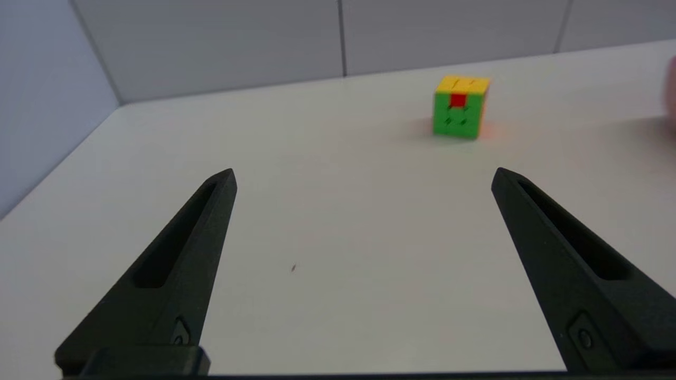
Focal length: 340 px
Judging by the image, how wide do you think the cube seen at 461,93 is?
[A] 0.055 meters
[B] 0.091 meters
[C] 0.149 meters
[D] 0.034 meters
Answer:
A
